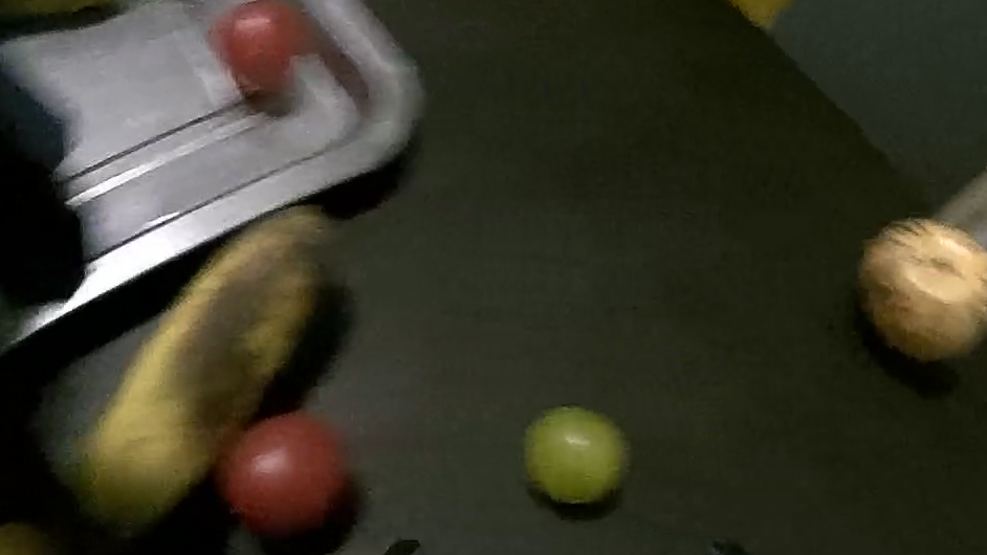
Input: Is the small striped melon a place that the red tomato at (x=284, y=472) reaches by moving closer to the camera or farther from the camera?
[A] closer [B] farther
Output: B
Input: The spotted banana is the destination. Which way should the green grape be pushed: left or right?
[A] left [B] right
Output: A
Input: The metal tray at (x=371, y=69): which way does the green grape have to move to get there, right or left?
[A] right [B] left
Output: B
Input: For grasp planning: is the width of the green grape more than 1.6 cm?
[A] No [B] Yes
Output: B
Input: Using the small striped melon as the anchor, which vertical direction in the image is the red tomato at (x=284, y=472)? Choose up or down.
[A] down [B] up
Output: A
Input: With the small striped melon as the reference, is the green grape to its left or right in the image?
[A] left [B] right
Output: A
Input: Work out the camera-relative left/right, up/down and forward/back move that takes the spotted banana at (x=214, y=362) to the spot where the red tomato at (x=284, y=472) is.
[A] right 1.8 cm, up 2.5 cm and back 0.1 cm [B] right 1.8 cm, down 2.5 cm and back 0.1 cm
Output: B
